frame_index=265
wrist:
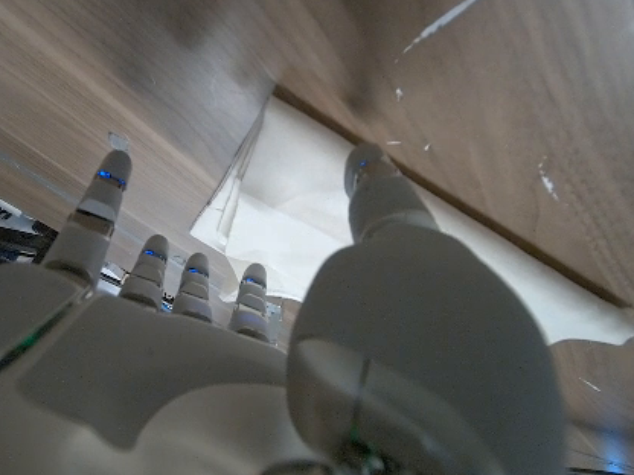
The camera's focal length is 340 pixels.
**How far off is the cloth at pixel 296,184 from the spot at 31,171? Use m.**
The direct distance between the spot at 31,171 and the cloth at pixel 296,184 works out to 0.361 metres.

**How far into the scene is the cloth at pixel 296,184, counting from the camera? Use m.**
The camera sees the cloth at pixel 296,184 at a depth of 0.185 metres.

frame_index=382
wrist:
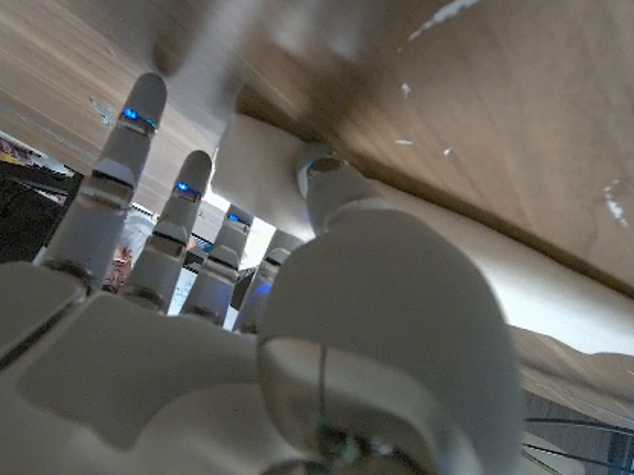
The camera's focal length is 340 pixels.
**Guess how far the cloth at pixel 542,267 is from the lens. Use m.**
The distance between the lens and the cloth at pixel 542,267 is 0.158 metres.

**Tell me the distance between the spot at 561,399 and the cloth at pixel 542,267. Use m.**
The distance of the spot at 561,399 from the cloth at pixel 542,267 is about 0.699 metres.

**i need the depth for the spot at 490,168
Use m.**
As far as I can tell, the spot at 490,168 is 0.125 metres from the camera.

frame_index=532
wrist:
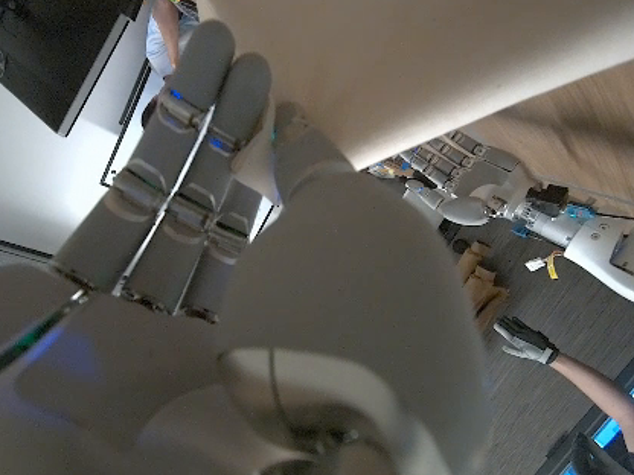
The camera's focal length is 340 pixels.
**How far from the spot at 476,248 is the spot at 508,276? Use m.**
Measured in 3D, the distance from the spot at 508,276 to the spot at 476,248 is 0.206 metres.

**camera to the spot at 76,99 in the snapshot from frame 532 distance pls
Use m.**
The camera is separated from the spot at 76,99 in the snapshot from frame 532 by 0.715 metres.

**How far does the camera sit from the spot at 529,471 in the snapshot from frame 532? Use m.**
The spot at 529,471 in the snapshot from frame 532 is at a depth of 1.809 metres.

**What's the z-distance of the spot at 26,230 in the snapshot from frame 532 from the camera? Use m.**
Looking through the camera, the spot at 26,230 in the snapshot from frame 532 is about 1.938 metres away.

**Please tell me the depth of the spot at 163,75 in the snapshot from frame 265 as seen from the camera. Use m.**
As far as I can tell, the spot at 163,75 in the snapshot from frame 265 is 0.167 metres from the camera.

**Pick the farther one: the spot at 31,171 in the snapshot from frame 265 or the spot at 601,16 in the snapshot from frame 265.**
Of the spot at 31,171 in the snapshot from frame 265 and the spot at 601,16 in the snapshot from frame 265, the more remote from the camera is the spot at 31,171 in the snapshot from frame 265.

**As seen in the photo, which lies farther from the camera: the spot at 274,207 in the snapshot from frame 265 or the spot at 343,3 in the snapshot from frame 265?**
Of the spot at 274,207 in the snapshot from frame 265 and the spot at 343,3 in the snapshot from frame 265, the more remote from the camera is the spot at 274,207 in the snapshot from frame 265.

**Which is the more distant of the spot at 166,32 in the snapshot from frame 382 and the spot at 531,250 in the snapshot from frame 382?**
Ranking the spot at 166,32 in the snapshot from frame 382 and the spot at 531,250 in the snapshot from frame 382 by depth, the farther comes out as the spot at 531,250 in the snapshot from frame 382.

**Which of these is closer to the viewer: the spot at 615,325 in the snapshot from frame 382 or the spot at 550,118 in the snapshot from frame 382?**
Measured from the camera, the closer of the spot at 615,325 in the snapshot from frame 382 and the spot at 550,118 in the snapshot from frame 382 is the spot at 550,118 in the snapshot from frame 382.

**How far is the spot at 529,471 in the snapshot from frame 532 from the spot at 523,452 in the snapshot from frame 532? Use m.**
The estimated distance from the spot at 523,452 in the snapshot from frame 532 to the spot at 529,471 in the snapshot from frame 532 is 0.071 metres.

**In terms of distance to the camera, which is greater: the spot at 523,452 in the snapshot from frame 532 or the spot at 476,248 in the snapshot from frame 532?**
Of the pair the spot at 523,452 in the snapshot from frame 532 and the spot at 476,248 in the snapshot from frame 532, the one farther out is the spot at 476,248 in the snapshot from frame 532.

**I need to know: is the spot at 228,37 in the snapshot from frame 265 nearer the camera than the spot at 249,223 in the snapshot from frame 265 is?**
Yes.

